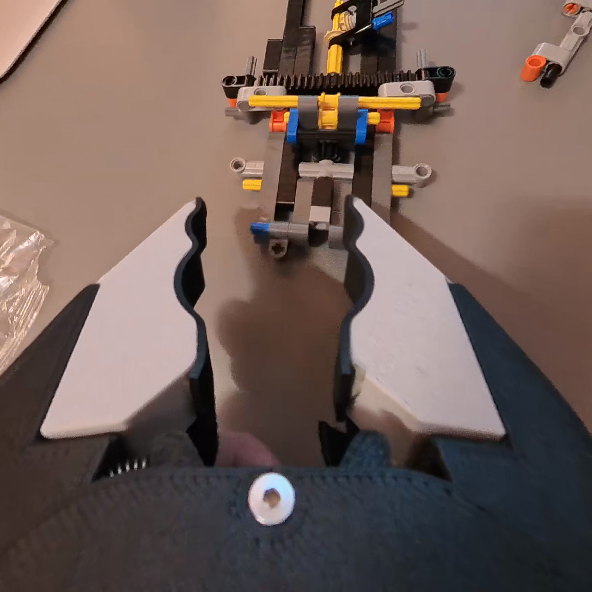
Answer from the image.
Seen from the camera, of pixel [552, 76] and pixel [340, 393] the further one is pixel [552, 76].
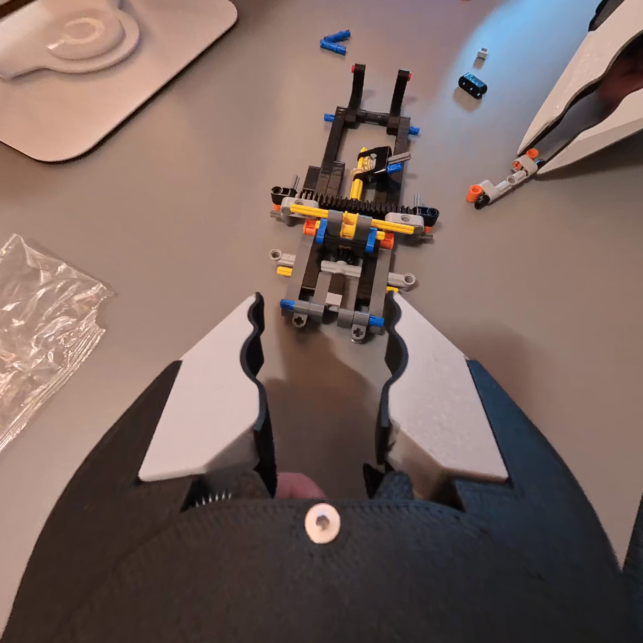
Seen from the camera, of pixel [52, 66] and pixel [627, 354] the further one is pixel [52, 66].
